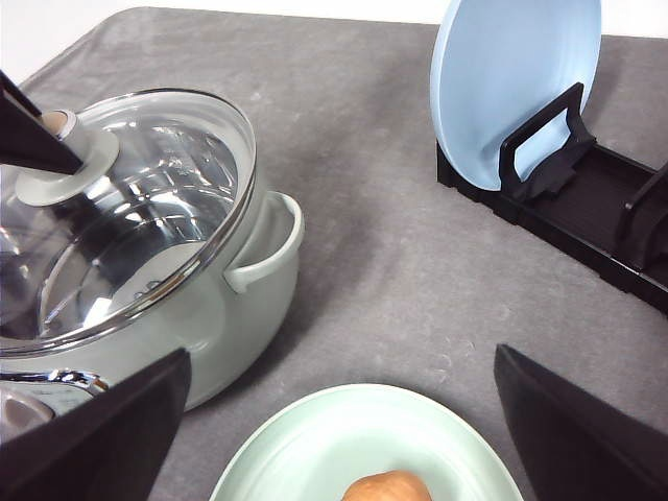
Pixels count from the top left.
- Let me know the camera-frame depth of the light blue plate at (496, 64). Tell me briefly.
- 40.1 cm.
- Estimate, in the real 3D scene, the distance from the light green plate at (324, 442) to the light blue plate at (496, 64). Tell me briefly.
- Around 33.2 cm, point to point.
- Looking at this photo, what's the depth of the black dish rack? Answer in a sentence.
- It's about 41.3 cm away.
